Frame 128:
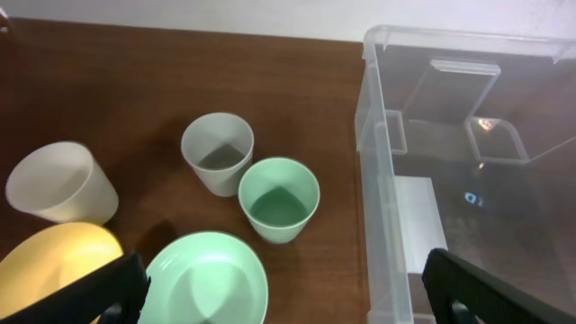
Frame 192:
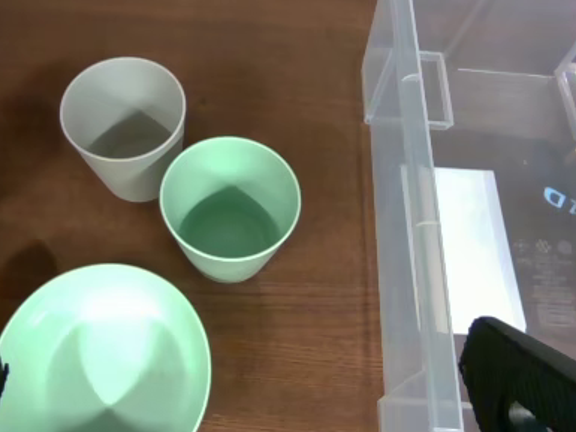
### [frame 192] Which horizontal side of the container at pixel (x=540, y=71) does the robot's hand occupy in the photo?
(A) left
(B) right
A

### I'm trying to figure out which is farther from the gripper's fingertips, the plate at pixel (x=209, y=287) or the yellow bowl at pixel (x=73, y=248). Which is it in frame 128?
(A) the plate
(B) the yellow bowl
B

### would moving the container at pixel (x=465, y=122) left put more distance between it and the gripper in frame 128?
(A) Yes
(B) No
B

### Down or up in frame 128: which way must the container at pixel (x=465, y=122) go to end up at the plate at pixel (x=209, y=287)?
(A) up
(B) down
B

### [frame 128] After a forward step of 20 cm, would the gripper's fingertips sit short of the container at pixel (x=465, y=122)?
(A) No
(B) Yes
B

